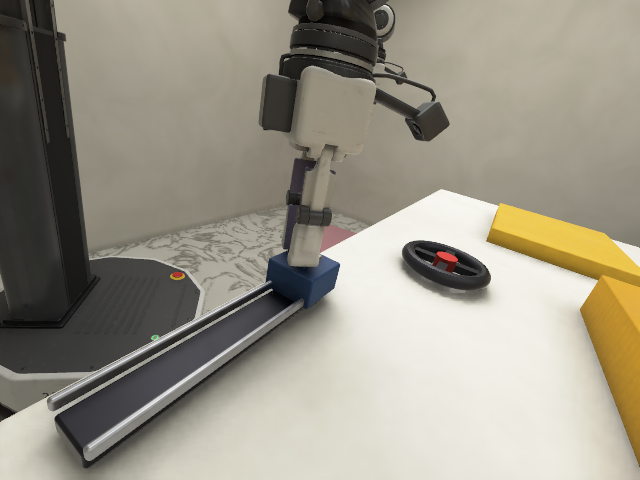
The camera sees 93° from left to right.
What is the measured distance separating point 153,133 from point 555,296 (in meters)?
1.781

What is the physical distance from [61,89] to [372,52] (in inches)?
32.44

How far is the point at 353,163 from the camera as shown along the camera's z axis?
2.736 m

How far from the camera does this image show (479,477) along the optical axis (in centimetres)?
17.7

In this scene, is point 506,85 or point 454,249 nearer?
point 454,249

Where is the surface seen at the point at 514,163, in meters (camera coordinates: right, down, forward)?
(1.343, -0.528, 2.106)

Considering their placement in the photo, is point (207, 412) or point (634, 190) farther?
point (634, 190)

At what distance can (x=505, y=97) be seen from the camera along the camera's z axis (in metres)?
2.044

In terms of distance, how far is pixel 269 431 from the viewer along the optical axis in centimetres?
17.7

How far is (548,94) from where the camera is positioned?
6.316 feet

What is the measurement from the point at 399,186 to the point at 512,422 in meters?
2.478

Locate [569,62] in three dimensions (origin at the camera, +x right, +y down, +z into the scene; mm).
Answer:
(1504, -1070, 1839)

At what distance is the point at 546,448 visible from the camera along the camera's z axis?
203 mm

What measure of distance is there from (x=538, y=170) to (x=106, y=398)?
251.8cm

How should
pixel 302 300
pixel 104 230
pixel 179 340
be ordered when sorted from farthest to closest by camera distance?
pixel 104 230 → pixel 302 300 → pixel 179 340

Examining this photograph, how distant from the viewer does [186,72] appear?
1.612m

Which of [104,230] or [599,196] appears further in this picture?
[599,196]

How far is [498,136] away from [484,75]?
420mm

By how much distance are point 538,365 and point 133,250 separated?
1.822 meters

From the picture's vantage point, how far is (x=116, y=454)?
0.152 meters

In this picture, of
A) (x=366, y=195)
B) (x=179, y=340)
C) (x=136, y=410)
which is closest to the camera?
(x=136, y=410)

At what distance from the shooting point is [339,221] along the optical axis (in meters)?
2.731

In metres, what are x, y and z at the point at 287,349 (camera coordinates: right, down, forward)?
(-0.025, 0.085, 0.238)
